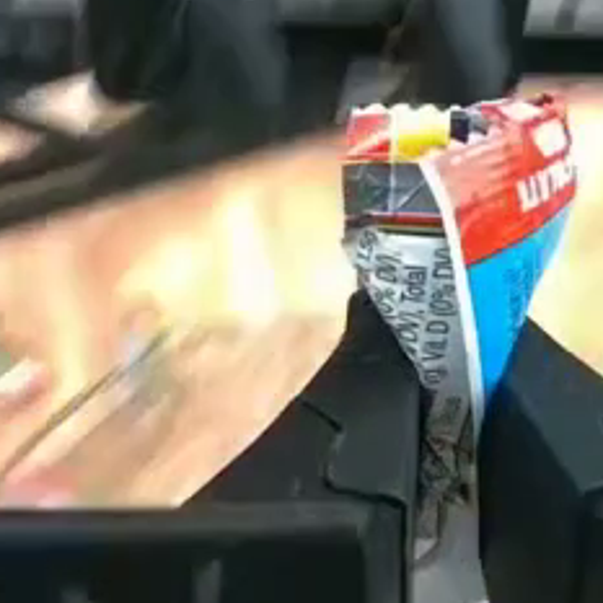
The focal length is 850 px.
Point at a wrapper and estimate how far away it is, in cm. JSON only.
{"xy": [456, 172], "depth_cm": 8.2}
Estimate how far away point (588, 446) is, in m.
0.07
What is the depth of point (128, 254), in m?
0.66
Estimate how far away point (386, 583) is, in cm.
3.9
